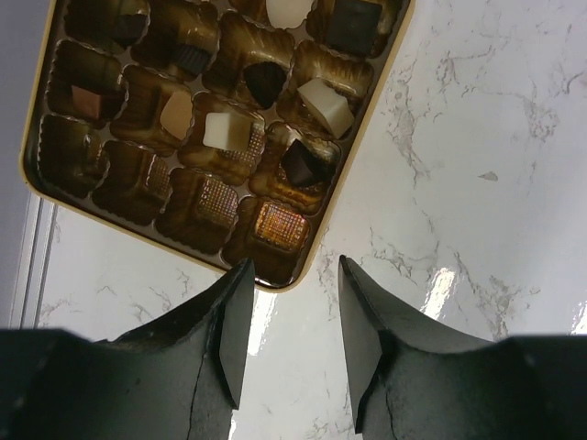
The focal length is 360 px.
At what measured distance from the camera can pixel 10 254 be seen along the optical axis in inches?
11.26

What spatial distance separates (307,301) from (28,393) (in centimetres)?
23.4

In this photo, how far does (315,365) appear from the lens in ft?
0.874

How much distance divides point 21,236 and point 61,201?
110 mm

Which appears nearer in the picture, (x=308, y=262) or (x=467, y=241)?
(x=308, y=262)

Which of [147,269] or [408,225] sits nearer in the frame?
[408,225]

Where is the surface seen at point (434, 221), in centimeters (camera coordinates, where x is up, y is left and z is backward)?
(0.0, -9.0, -23.8)

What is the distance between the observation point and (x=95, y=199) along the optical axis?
0.213 m

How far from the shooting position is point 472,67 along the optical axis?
0.220 meters

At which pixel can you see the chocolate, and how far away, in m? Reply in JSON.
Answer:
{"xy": [227, 129], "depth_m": 0.203}

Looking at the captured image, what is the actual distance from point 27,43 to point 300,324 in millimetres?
282

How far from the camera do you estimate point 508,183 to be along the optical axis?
8.98 inches

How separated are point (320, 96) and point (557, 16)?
150mm

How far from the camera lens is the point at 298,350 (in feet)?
0.874

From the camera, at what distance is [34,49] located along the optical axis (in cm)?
25.9

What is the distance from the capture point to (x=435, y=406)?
0.177 ft

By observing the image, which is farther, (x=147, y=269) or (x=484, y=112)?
(x=147, y=269)

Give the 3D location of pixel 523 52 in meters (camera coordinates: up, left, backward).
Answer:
(0.102, -0.136, -0.215)

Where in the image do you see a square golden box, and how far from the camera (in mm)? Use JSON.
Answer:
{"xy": [275, 225], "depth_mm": 243}
